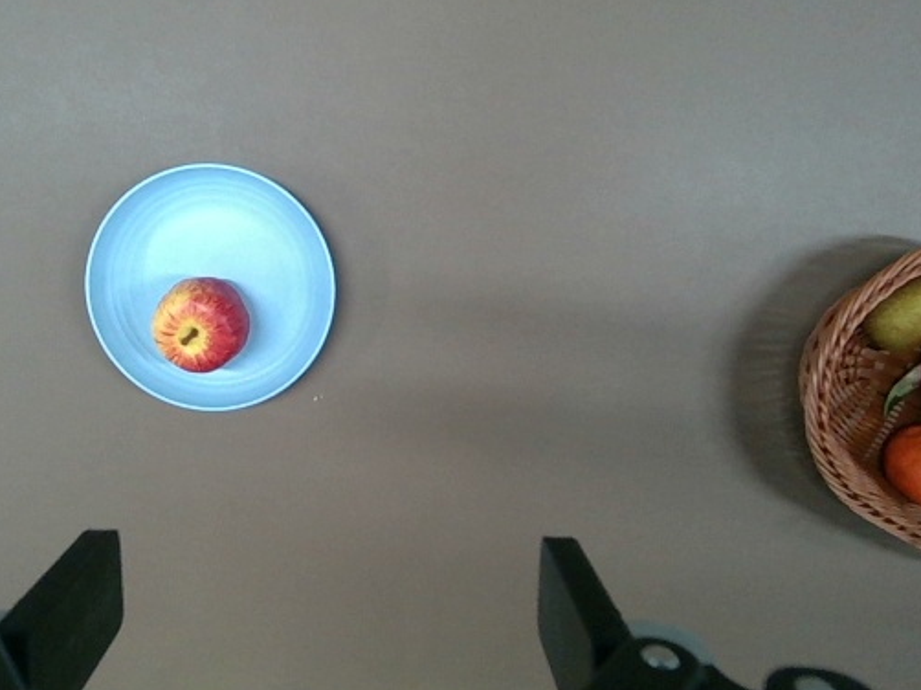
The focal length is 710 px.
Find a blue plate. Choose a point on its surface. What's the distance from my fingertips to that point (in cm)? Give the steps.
Where the fingertips would meet: at (331, 577), depth ≈ 16.4 cm
Blue plate: at (200, 219), depth ≈ 57.7 cm
Ahead = object depth − fingertip depth = 57.7 − 16.4 = 41.3 cm
Right of the fingertips ≈ -13.2 cm
Down from the fingertips ≈ -13.5 cm
Distance = √(ahead² + right² + down²) = √(41.3² + (-13.2)² + (-13.5)²) = 45.4 cm
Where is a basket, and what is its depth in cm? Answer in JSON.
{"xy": [844, 375], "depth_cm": 58.9}
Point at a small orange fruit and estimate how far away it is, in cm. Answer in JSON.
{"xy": [918, 461], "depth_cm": 55.8}
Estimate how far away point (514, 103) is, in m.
0.574
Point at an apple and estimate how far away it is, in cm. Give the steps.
Location: (200, 318)
Edge pixels: (167, 358), (236, 289)
Span in pixels = √((236 − 167)² + (358 − 289)²) = 98 px
Actual span ≈ 7.3 cm
Depth = focal length × actual span / span in pixels = 710 × 7.3 / 98 = 52.9 cm
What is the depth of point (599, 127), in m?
0.578
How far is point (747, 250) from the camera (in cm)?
59.4
